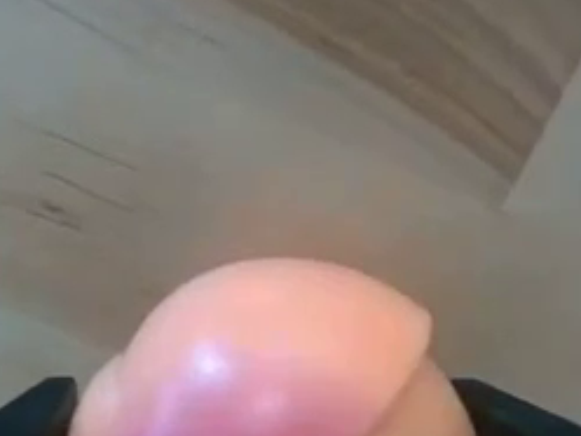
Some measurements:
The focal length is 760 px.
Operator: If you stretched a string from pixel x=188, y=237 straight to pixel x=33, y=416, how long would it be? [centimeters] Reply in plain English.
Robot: Just about 4.5 centimetres.
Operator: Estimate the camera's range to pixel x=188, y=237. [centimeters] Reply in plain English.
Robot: The camera is 12.4 centimetres from pixel x=188, y=237.
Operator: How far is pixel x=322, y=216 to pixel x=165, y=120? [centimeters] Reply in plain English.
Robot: Straight line: 2.9 centimetres.
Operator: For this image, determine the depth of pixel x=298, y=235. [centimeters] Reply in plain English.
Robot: About 12.3 centimetres from the camera.
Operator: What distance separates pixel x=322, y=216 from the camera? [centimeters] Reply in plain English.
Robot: It's about 12.2 centimetres away.
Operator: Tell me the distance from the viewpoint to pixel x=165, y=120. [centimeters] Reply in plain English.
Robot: Depth: 12.0 centimetres.
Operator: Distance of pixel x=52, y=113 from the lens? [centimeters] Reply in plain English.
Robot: Pixel x=52, y=113 sits about 12.1 centimetres away.
